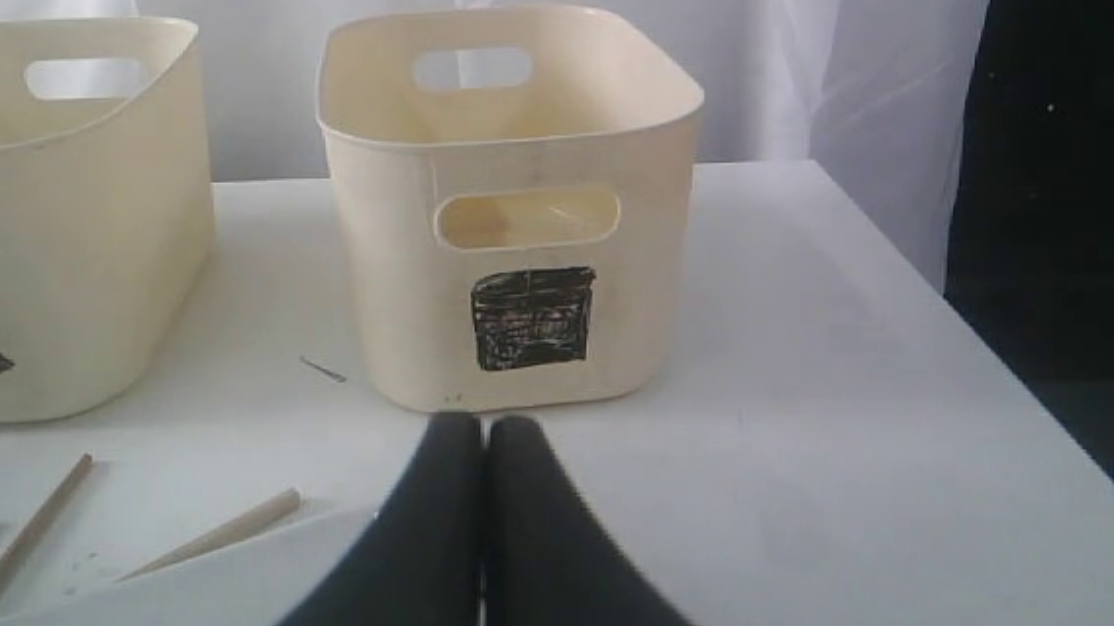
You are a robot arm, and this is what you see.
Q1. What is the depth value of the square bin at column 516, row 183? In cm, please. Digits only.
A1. 38.1

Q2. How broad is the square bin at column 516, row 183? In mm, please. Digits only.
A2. 149

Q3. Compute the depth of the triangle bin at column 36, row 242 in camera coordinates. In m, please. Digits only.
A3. 0.420

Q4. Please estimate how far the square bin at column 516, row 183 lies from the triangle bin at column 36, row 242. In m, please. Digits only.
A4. 0.211

